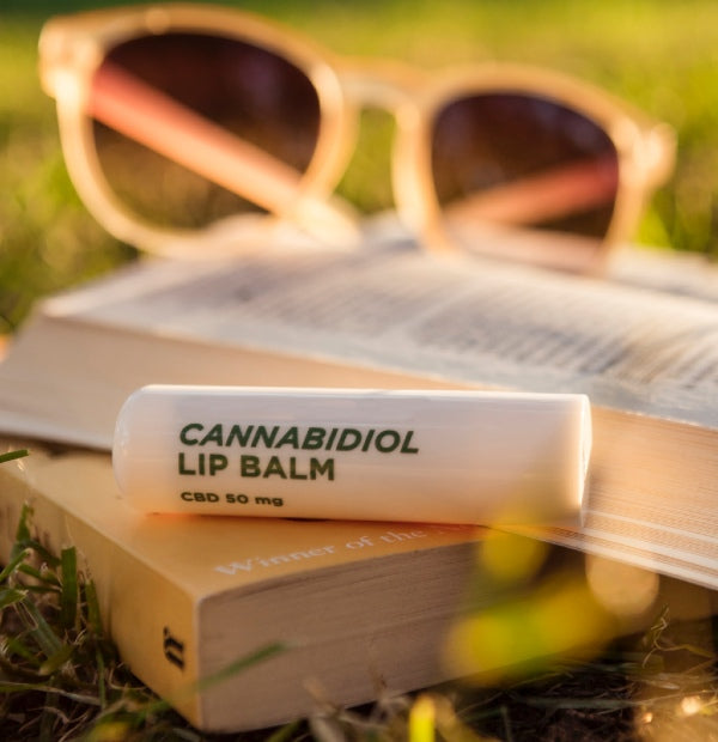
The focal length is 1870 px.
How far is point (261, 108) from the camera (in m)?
0.400
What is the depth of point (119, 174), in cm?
39.7
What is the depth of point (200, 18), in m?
0.400
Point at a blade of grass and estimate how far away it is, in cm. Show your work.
Pixel: (68, 588)
Edge pixels: (68, 627), (70, 548)
Size in pixels = √((70 - 68)² + (627 - 548)²) = 79 px
True size ≈ 1.2 cm
Depth = focal length × true size / size in pixels = 1870 × 1.2 / 79 = 28.4 cm
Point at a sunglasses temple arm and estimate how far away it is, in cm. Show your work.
Pixel: (208, 150)
Edge pixels: (93, 83), (354, 236)
Size in pixels = √((354 - 93)² + (236 - 83)²) = 303 px
True size ≈ 6.4 cm
Depth = focal length × true size / size in pixels = 1870 × 6.4 / 303 = 39.5 cm
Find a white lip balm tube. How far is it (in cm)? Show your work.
Pixel: (353, 454)
Edge pixels: (113, 450), (586, 461)
Size in pixels = √((586 - 113)² + (461 - 450)²) = 473 px
True size ≈ 6.8 cm
Depth = focal length × true size / size in pixels = 1870 × 6.8 / 473 = 26.9 cm
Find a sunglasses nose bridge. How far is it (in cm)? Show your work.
Pixel: (378, 86)
Edge pixels: (340, 81), (414, 89)
Size in pixels = √((414 - 340)² + (89 - 81)²) = 74 px
True size ≈ 1.6 cm
Depth = focal length × true size / size in pixels = 1870 × 1.6 / 74 = 40.4 cm
